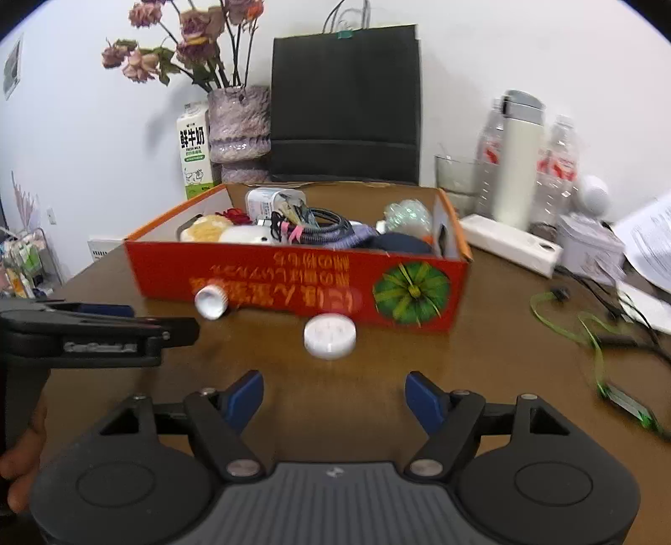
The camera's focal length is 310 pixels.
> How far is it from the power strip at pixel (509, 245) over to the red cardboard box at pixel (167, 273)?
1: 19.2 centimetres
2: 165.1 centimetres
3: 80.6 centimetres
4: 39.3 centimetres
4
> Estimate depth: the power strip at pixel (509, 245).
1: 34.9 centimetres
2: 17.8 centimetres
1
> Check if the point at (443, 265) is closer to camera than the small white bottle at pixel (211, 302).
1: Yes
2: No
1
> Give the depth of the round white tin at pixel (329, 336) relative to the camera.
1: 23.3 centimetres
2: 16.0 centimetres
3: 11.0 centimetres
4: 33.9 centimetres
1
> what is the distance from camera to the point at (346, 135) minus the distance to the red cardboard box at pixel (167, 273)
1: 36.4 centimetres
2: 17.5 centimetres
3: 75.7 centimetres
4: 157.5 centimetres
2
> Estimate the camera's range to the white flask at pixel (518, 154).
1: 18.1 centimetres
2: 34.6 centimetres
2
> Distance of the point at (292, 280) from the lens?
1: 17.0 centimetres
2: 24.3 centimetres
2
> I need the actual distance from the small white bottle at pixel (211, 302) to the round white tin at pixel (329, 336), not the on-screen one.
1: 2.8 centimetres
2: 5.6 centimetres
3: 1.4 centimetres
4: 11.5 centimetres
4
